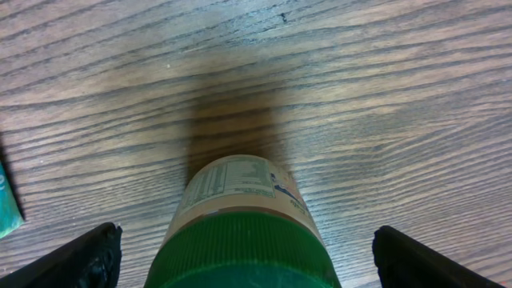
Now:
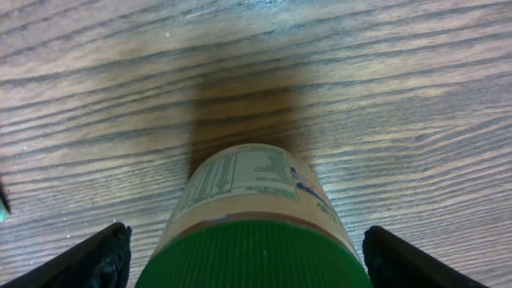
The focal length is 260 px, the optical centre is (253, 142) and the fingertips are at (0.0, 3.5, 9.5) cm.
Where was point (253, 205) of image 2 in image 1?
[240, 202]
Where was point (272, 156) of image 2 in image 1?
[256, 164]
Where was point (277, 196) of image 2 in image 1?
[258, 195]
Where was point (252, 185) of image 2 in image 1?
[239, 187]
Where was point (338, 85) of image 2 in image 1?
[309, 105]
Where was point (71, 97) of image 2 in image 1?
[85, 117]
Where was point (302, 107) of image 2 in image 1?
[280, 124]
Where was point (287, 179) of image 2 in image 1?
[267, 182]
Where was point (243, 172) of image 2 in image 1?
[232, 177]
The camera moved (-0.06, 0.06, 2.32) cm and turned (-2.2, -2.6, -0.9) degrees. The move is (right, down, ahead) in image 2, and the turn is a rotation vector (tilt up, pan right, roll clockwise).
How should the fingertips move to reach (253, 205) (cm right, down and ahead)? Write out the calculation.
Same point in image 1: (240, 202)
Lens distortion: small
Without the rotation = (240, 202) rotated by (2.2, 2.6, 0.9) degrees = (251, 191)
Parallax in y = 191 − 205 = -14 px
Pixels from centre = 191 − 142 = 49 px
Depth = (focal length × move down − pixels from centre × move ahead) / parallax = (260 × 0.06 − 49 × 2.32) / (-14) = (15.6 − 113.68) / (-14) = -98.08 / (-14) = 7.0 cm
Right of the camera = (x − centre x) × depth / focal length = (253 − 253) × 7.0 / 260 = 0.0 cm
Down from the camera = (y − centre y) × depth / focal length = (205 − 142) × 7.0 / 260 = 1.7 cm
From the fingertips = (right, down, depth) − fingertips = (0.0, 1.7, 7.0) − (0.0, 3.5, 9.5) = (0.0, -1.8, -2.5) cm
Between the fingers? no
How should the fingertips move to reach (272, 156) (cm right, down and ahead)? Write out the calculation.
Same point in image 1: (256, 164)
Lens distortion: small
Without the rotation = (256, 164) rotated by (2.2, 2.6, 0.9) degrees = (268, 154)
Parallax in x = 268 − 272 = -4 px, too small to triangulate
Depth by eye ≈ 10.5 cm
Right of the camera = (x − centre x) × depth / focal length = (272 − 253) × 10.5 / 260 = 0.8 cm
Down from the camera = (y − centre y) × depth / focal length = (156 − 142) × 10.5 / 260 = 0.6 cm
From the fingertips = (right, down, depth) − fingertips = (0.8, 0.6, 10.5) − (0.0, 3.5, 9.5) = (0.8, -2.9, 1.0) cm
Between the fingers? no
